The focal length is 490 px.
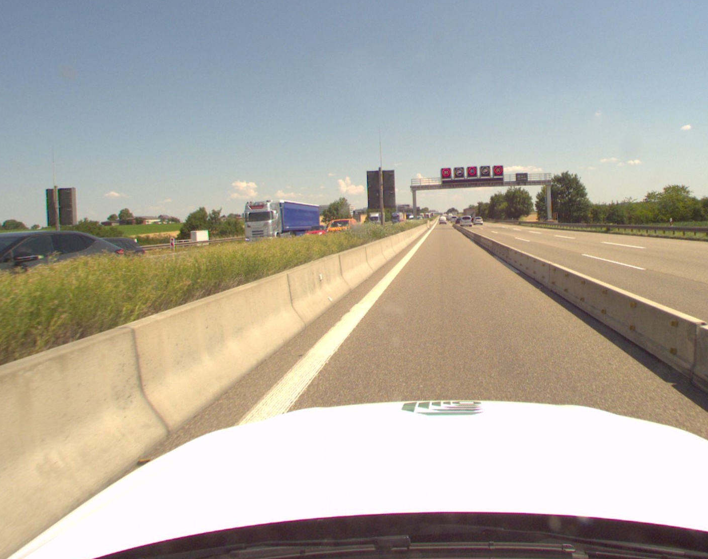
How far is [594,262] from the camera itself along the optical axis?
49.5 ft

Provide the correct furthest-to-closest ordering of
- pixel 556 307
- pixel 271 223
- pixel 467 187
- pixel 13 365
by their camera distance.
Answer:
1. pixel 467 187
2. pixel 271 223
3. pixel 556 307
4. pixel 13 365

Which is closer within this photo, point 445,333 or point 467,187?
point 445,333

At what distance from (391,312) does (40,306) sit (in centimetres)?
489

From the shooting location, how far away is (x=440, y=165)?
6843 centimetres

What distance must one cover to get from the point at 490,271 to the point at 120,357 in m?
11.2

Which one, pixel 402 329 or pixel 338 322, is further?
pixel 338 322

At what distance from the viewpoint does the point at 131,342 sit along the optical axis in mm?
3846

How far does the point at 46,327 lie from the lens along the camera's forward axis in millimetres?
4182

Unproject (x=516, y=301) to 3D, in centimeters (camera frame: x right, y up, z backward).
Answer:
(294, -40, -850)

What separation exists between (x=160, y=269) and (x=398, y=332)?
2.98 metres

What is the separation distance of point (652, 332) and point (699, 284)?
20.8ft

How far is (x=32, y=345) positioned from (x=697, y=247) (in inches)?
939

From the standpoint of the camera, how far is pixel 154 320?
414cm

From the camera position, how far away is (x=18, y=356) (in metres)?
3.45

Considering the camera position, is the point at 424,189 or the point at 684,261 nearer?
the point at 684,261

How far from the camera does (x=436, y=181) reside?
70181 mm

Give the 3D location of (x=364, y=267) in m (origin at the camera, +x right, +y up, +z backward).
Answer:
(0.37, 0.33, -13.37)

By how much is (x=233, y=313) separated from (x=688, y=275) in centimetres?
1097

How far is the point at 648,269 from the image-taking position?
41.0 ft

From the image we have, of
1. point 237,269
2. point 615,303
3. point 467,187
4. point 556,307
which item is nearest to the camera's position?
point 615,303

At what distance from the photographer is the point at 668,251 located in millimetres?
18621

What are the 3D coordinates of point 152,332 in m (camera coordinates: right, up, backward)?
(-1.48, -0.37, -4.10)
